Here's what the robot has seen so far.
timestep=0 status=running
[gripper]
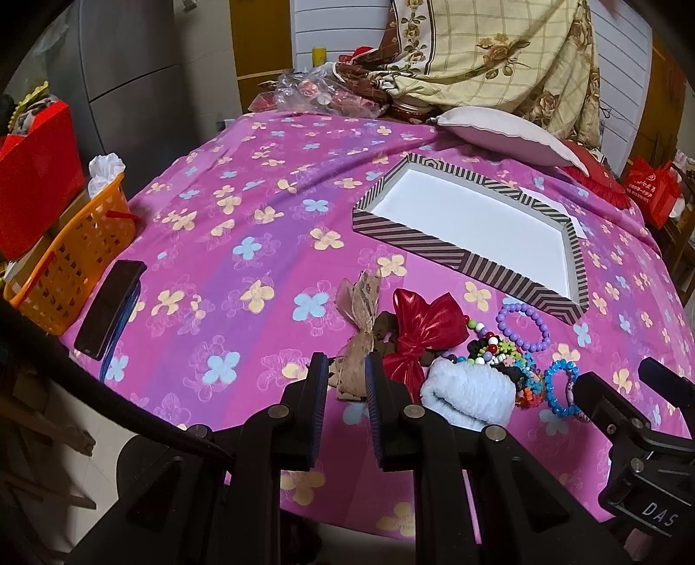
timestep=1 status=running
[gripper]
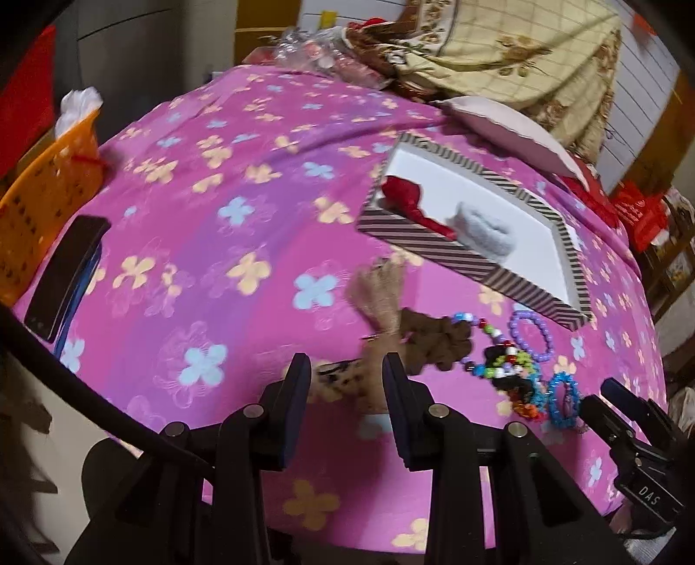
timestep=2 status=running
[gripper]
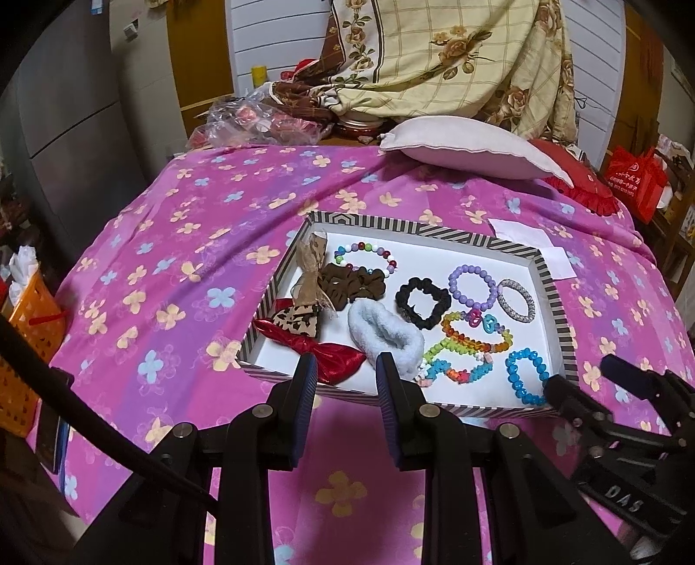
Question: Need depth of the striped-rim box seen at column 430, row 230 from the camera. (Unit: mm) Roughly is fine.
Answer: 335 millimetres

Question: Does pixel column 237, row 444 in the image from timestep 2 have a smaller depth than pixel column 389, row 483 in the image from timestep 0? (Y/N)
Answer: Y

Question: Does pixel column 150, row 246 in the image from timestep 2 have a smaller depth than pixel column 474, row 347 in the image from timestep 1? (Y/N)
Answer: N

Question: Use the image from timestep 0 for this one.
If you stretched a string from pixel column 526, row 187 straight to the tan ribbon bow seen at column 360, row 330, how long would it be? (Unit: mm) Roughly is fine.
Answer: 524 millimetres

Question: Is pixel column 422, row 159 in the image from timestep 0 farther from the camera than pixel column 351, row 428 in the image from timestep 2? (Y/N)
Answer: Y

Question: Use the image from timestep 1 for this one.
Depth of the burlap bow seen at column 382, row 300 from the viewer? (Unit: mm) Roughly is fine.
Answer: 200 millimetres

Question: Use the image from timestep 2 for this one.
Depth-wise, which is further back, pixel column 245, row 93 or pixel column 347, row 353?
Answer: Pixel column 245, row 93

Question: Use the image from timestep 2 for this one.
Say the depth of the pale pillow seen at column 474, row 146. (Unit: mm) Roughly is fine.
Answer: 399 millimetres

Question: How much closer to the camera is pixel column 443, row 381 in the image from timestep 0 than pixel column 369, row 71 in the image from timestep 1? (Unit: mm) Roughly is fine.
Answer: 457 millimetres

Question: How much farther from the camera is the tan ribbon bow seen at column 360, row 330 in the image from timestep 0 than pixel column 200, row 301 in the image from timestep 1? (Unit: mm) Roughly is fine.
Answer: 35 millimetres

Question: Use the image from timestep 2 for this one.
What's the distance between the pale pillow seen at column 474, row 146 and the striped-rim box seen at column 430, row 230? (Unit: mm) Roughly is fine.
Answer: 233 millimetres

